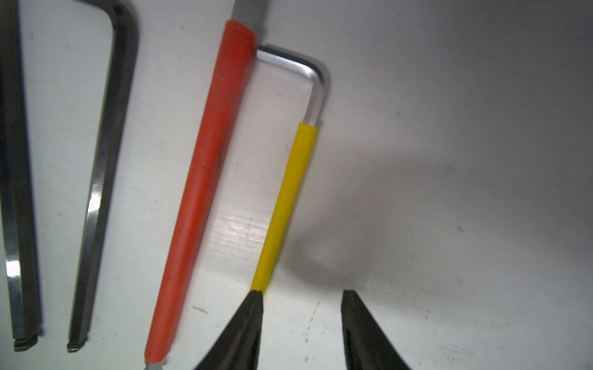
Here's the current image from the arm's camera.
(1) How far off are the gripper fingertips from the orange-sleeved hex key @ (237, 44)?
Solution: 11.3 cm
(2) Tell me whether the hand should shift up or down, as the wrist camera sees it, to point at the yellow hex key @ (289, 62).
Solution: up
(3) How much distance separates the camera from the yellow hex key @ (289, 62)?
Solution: 10.1 cm
